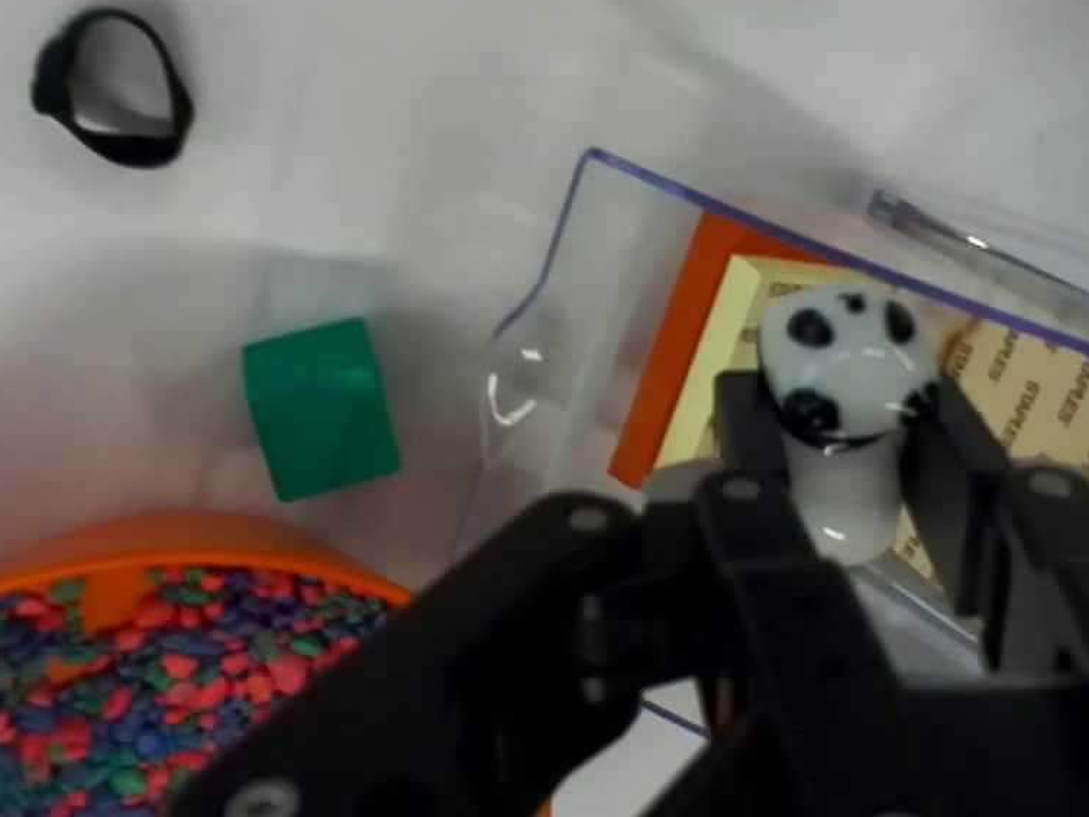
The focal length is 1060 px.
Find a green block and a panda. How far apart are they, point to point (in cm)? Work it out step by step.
Green block: pixel (310, 370), depth ≈ 24.0 cm
Panda: pixel (844, 341), depth ≈ 15.9 cm
Offset across the image ≈ 10.6 cm
Depth offset = 24.0 - 15.9 = 8.1 cm
Total distance = sqrt(offset across the image^2 + depth offset^2) = sqrt(10.6^2 + 8.1^2) = 13.3 cm
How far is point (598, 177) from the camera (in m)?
0.273
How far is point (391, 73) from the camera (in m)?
0.245
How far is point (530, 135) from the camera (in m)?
0.262
